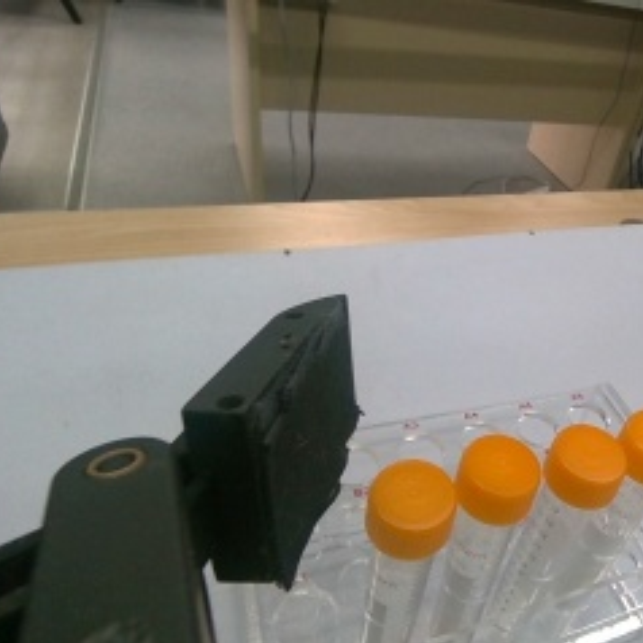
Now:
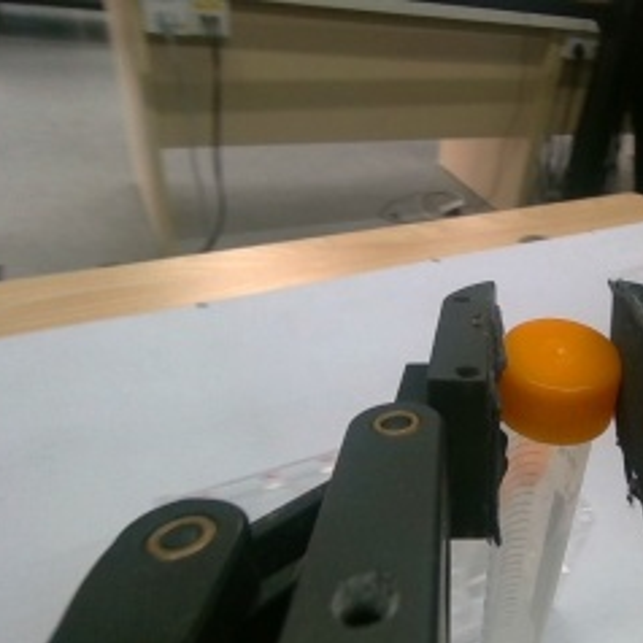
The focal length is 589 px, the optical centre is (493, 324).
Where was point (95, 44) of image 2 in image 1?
[213, 10]
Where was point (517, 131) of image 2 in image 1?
[613, 119]
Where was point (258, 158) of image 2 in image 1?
[350, 128]
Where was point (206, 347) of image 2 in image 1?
[288, 295]
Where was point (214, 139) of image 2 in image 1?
[312, 103]
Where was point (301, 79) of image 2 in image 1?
[401, 50]
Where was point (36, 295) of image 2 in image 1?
[128, 227]
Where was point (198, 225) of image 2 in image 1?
[288, 188]
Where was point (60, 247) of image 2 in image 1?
[160, 198]
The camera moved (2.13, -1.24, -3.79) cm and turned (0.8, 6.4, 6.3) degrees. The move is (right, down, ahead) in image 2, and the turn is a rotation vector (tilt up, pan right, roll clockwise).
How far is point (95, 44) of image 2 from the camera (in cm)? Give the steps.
Match in image 1: (213, 10)
Lens distortion: small
Corrected for the turn = (213, 10) rotated by (-0.8, -6.4, -6.3) degrees = (95, 38)
Shift in y = 38 − 44 = -6 px, too small to triangulate
Depth ≈ 299.7 cm
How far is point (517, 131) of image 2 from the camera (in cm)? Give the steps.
Match in image 1: (613, 119)
Lens distortion: small
Corrected for the turn = (613, 119) rotated by (-0.8, -6.4, -6.3) degrees = (523, 123)
Shift in y = 123 − 131 = -8 px, too small to triangulate
Depth ≈ 186.1 cm
